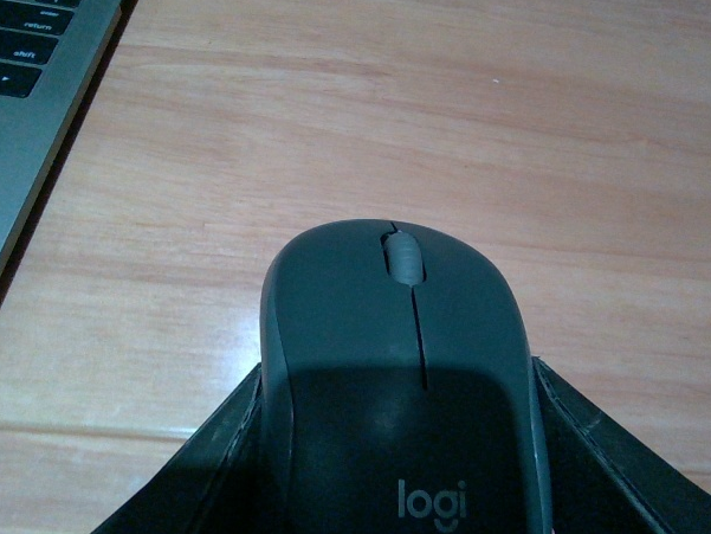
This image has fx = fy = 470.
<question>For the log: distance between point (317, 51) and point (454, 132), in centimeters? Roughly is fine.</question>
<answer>7 centimeters</answer>
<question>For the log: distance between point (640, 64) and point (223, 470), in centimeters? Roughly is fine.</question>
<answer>27 centimeters</answer>
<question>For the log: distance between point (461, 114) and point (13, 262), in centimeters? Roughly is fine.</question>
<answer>17 centimeters</answer>
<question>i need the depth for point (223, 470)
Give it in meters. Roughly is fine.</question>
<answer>Roughly 0.07 meters from the viewpoint.</answer>
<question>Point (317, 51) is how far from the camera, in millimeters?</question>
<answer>210 millimeters from the camera.</answer>
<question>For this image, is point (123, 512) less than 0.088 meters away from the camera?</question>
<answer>yep</answer>
